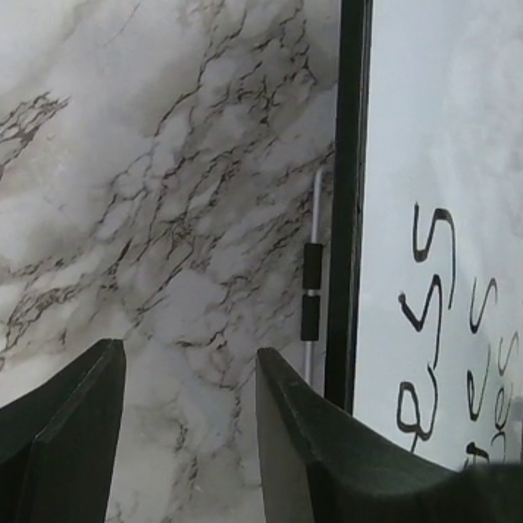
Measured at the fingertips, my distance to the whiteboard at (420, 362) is 8.2 cm.
